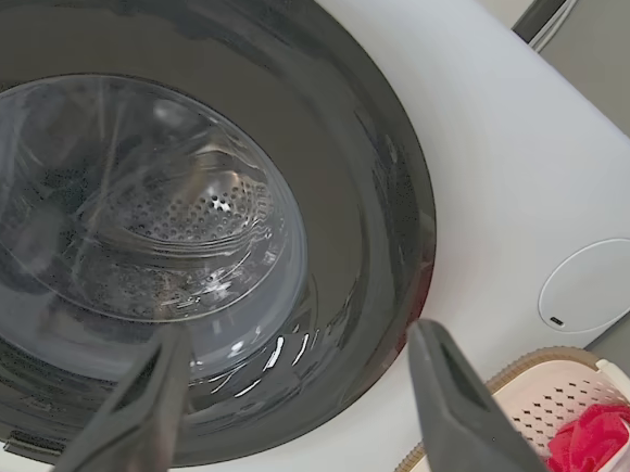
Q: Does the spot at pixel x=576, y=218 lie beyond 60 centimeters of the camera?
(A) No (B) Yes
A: A
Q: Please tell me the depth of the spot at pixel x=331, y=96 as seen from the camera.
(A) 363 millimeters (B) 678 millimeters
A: A
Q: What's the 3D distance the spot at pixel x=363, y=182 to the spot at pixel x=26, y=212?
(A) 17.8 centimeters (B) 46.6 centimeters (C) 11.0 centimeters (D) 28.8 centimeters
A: D
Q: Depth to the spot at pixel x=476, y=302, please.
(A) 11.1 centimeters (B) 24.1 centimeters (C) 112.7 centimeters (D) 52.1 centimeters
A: D
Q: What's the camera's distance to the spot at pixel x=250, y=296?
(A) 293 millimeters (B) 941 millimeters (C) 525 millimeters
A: C
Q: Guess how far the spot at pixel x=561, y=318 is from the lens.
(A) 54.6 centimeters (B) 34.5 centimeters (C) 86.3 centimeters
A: A
